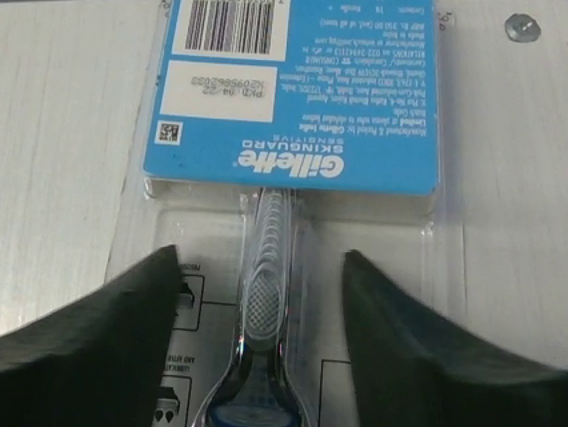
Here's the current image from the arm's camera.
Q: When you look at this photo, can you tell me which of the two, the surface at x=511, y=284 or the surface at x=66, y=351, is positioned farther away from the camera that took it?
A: The surface at x=511, y=284.
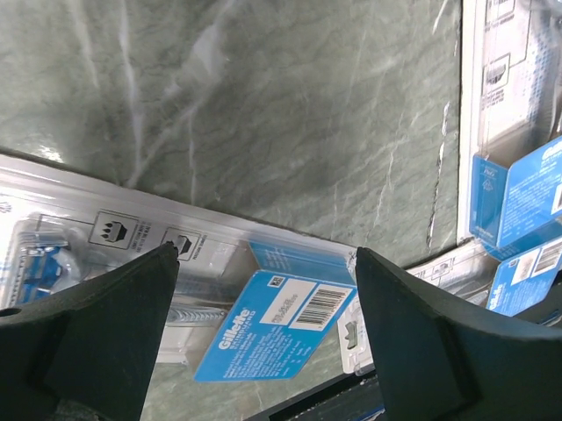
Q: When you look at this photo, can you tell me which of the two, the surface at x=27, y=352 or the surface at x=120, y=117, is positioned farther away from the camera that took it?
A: The surface at x=120, y=117.
